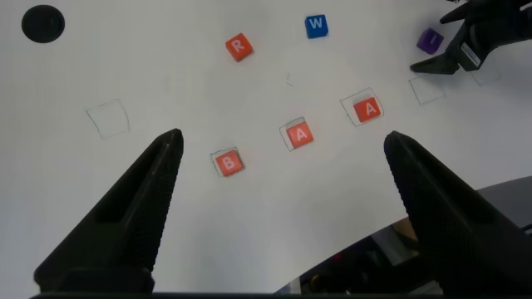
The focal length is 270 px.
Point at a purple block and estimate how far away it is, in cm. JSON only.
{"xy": [430, 40], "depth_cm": 43.0}
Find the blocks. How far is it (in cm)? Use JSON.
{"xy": [300, 134], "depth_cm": 39.8}
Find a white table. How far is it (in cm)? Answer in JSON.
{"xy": [166, 66], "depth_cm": 40.3}
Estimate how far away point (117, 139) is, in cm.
38.7
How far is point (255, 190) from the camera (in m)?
0.397
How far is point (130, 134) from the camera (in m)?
0.389
